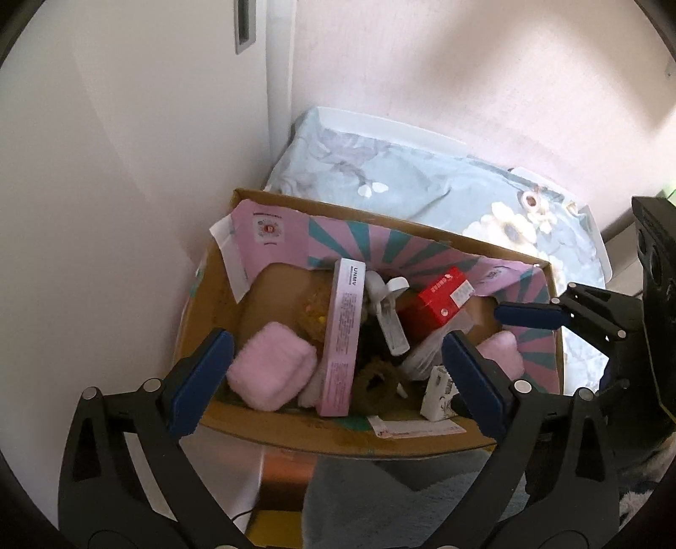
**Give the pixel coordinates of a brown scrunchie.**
column 374, row 385

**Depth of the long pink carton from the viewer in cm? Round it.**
22 centimetres

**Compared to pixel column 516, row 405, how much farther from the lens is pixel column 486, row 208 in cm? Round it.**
34 centimetres

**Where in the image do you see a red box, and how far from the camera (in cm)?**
column 436, row 302, 21 centimetres

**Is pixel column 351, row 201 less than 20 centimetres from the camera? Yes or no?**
No

